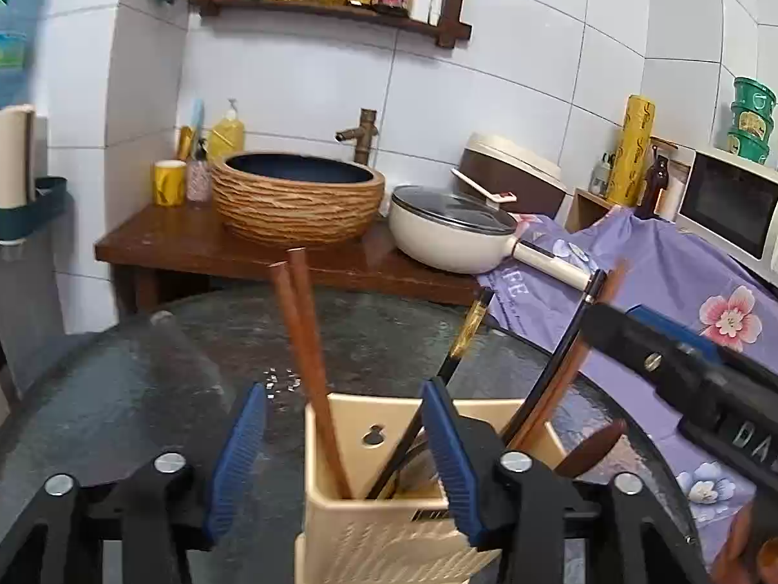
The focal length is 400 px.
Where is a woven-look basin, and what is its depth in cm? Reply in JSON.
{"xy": [275, 198], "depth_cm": 70.2}
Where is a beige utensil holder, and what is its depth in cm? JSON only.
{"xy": [401, 548], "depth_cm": 17.6}
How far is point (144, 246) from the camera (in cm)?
71.2
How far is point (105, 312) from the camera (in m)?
0.82
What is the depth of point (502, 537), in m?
0.06
